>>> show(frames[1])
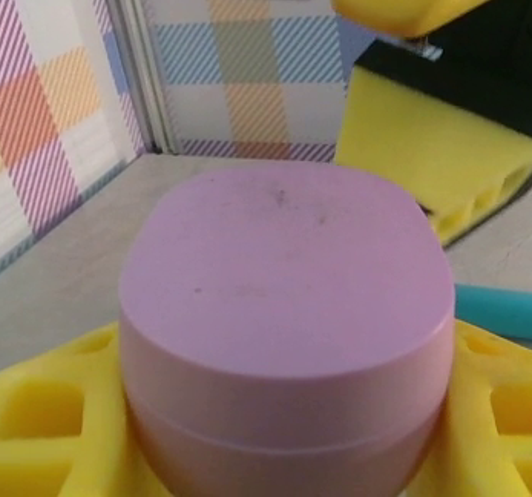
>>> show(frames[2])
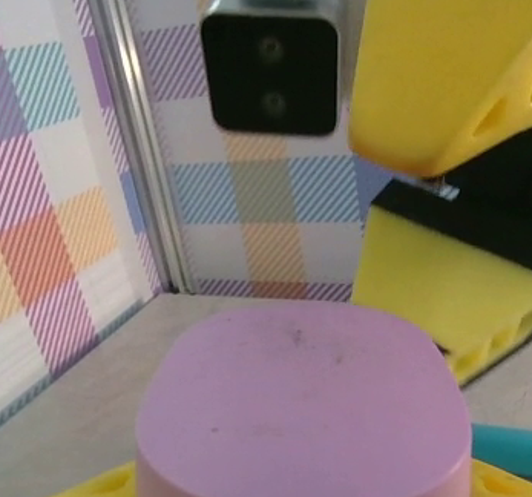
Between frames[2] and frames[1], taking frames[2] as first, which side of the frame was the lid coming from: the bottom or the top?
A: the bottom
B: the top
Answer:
A
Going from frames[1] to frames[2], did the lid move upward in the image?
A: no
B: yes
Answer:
A
